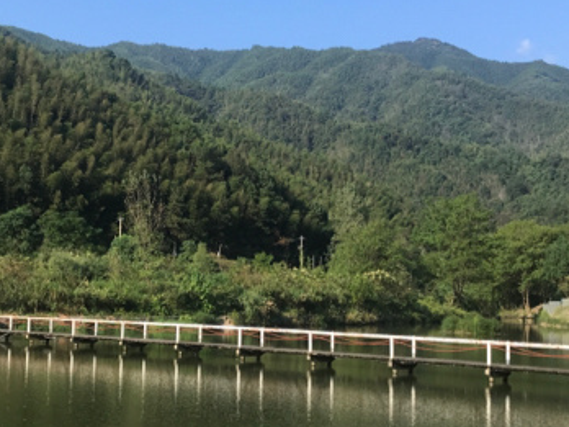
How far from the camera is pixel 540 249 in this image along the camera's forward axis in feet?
209

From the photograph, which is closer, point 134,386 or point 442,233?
point 134,386

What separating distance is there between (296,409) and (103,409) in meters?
3.78

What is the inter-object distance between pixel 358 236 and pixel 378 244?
162cm

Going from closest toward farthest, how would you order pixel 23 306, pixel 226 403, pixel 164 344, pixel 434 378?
pixel 226 403
pixel 434 378
pixel 164 344
pixel 23 306

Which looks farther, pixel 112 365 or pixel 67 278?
pixel 67 278

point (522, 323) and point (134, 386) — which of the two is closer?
point (134, 386)

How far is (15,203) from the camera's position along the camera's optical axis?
7658cm

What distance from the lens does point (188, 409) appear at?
16636 mm

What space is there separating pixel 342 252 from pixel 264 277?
11694 millimetres

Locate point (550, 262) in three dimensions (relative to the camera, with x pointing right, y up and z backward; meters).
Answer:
(20.15, -3.78, -66.76)

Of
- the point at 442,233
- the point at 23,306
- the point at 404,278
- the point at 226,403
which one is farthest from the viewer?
the point at 442,233

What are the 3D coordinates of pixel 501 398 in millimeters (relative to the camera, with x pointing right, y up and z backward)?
(4818, -4131, -19417)

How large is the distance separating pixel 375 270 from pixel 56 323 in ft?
80.9

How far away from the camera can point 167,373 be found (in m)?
22.9

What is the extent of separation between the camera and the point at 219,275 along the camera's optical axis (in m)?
44.0

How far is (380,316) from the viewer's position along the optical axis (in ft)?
162

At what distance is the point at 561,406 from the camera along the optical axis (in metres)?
18.3

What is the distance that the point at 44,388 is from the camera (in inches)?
751

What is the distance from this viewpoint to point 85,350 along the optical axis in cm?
2905

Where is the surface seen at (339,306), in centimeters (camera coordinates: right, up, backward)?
(293, -504, -4664)

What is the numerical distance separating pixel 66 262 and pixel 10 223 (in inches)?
724

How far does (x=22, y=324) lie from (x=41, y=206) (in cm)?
4722
